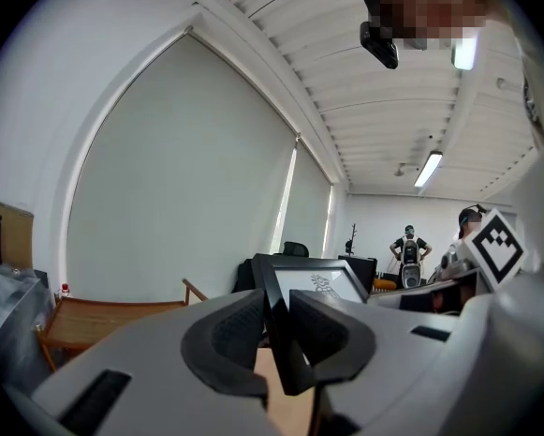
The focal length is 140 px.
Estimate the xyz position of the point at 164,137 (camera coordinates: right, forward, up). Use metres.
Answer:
(-0.710, 0.735, 0.530)

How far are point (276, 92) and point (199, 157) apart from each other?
1240 mm

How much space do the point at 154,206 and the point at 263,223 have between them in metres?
1.049

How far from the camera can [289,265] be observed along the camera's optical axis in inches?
5.34

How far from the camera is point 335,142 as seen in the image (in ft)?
7.906

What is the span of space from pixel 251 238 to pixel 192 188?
0.752 meters

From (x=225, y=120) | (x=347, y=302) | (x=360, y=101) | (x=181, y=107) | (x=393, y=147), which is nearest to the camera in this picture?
(x=347, y=302)

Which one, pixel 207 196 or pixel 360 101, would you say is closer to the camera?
pixel 207 196

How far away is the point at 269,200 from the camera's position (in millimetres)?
1618

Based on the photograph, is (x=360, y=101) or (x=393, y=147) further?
(x=393, y=147)

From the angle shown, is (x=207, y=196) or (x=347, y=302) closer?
(x=347, y=302)

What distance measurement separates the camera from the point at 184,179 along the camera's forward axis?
0.892 m

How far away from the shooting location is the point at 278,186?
1.727 metres

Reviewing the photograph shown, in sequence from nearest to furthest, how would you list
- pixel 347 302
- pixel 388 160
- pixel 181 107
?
pixel 347 302
pixel 181 107
pixel 388 160

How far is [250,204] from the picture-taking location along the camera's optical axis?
1399 millimetres

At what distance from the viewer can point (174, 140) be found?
79.2 cm

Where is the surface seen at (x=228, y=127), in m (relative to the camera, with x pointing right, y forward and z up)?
(-0.385, 1.110, 0.795)

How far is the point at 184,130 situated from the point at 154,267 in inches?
37.55

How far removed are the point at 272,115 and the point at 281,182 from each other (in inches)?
33.14

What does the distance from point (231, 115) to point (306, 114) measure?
1158mm

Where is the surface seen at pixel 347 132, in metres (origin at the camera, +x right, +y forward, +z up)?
(1.298, 2.052, 1.489)

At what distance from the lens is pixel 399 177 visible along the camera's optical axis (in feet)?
8.992

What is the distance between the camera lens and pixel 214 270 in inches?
44.44
